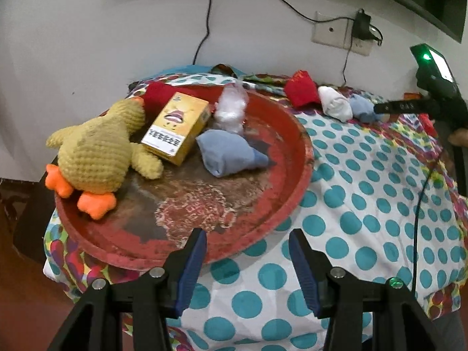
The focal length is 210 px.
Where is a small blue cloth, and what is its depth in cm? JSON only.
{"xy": [227, 154], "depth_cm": 21.7}
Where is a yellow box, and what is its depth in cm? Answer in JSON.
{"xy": [171, 136], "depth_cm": 22.4}
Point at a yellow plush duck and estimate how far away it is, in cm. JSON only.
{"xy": [97, 152], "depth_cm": 16.5}
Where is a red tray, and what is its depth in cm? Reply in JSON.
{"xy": [154, 215], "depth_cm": 19.3}
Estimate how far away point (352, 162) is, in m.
0.273
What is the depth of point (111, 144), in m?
0.185
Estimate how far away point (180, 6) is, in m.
0.339
